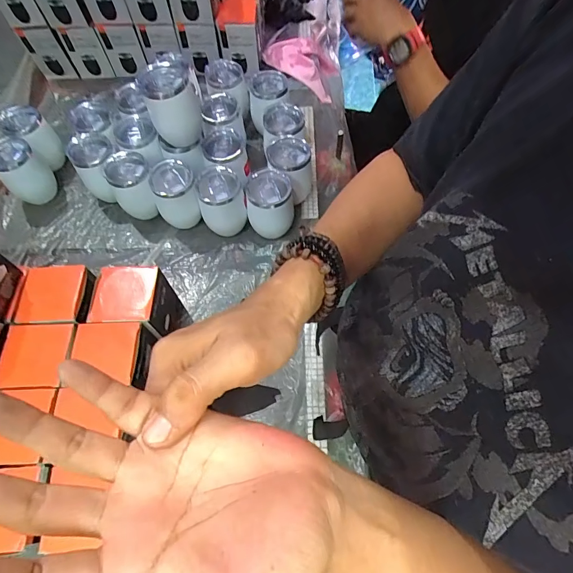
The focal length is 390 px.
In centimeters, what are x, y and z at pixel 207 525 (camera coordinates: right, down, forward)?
(-3.5, 10.4, 16.8)

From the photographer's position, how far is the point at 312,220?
770 millimetres

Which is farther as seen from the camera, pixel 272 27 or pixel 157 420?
pixel 272 27

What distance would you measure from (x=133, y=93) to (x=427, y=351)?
789 millimetres

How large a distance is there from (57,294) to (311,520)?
21.38 inches

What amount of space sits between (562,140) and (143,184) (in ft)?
2.147

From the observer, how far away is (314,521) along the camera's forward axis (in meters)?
0.166

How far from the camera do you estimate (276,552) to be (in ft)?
0.505

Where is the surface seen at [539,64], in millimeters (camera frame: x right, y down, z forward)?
(137, -120, 208)

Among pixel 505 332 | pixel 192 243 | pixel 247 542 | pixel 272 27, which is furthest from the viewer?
pixel 272 27

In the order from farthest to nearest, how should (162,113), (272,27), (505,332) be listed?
(272,27) > (162,113) > (505,332)

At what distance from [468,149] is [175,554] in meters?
0.278

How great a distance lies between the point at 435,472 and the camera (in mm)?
270

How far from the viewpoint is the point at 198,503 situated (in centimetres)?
17.7

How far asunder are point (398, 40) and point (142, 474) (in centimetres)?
72.9

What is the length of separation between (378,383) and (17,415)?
247 millimetres

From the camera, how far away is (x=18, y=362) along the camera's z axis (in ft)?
1.756

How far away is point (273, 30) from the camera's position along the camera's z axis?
102.2cm

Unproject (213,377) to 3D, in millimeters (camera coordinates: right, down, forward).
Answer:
(-37, 46, 195)

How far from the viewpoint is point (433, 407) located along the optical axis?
25.1cm

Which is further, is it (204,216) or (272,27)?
(272,27)

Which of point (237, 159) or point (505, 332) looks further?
point (237, 159)

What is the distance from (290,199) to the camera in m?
0.660
